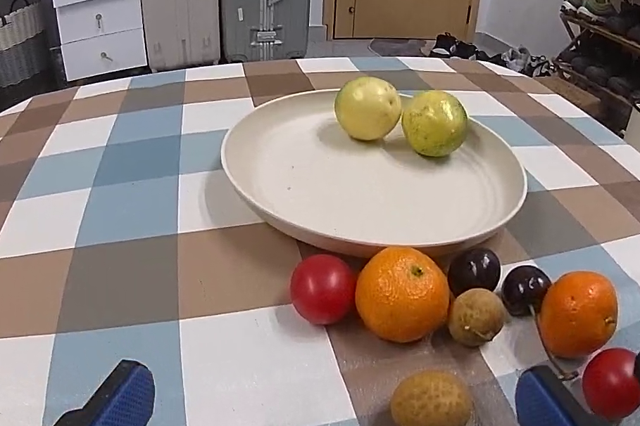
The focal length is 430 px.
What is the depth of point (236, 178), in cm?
30.8
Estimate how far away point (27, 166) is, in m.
0.345
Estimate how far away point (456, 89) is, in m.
0.543
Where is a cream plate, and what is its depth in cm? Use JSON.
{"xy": [331, 190], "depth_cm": 33.0}
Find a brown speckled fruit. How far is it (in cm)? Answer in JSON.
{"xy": [433, 406], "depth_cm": 16.8}
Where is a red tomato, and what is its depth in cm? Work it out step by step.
Location: (323, 285)
Endpoints: (317, 324), (326, 254)
Size in the image = sqrt((326 - 317)^2 + (324 - 254)^2) = 71 px
Actual size ≈ 3.8 cm
Depth = focal length * actual size / size in the image = 430 * 3.8 / 71 = 23.0 cm
